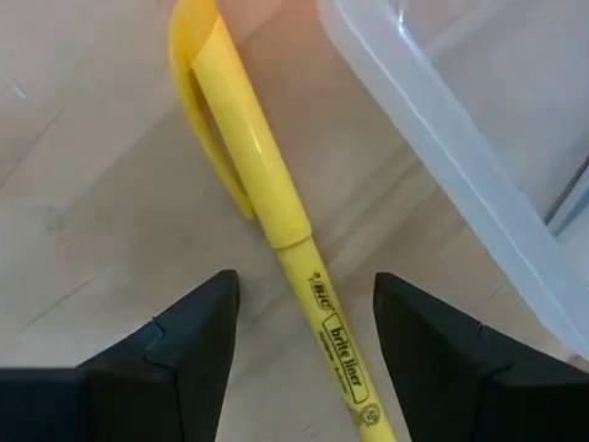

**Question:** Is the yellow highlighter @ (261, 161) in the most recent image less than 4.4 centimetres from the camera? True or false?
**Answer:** False

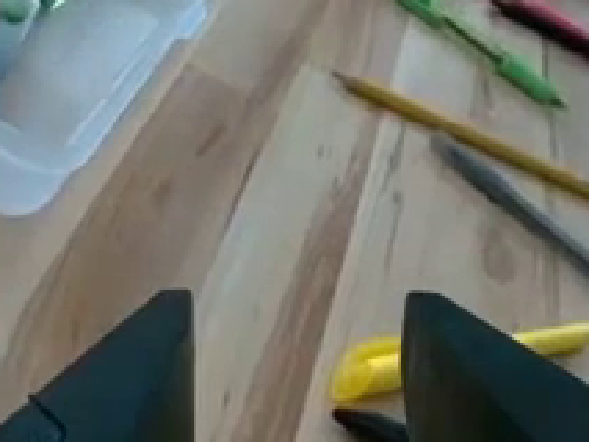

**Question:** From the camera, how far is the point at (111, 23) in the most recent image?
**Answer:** 35.9 centimetres

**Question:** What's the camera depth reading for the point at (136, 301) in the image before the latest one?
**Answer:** 9.8 centimetres

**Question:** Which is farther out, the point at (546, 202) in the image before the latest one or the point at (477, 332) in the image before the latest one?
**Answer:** The point at (546, 202) in the image before the latest one

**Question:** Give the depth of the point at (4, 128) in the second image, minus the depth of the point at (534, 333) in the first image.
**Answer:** 12.9 centimetres

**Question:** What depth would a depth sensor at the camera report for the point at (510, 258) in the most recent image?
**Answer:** 39.0 centimetres

